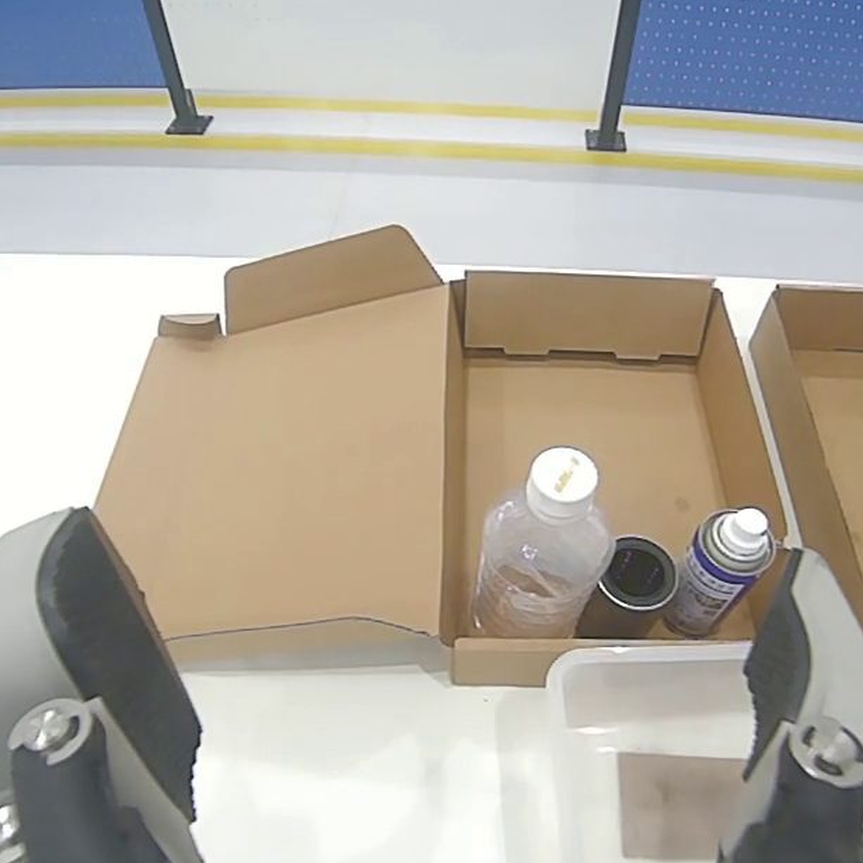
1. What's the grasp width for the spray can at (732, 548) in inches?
about 1.6 inches
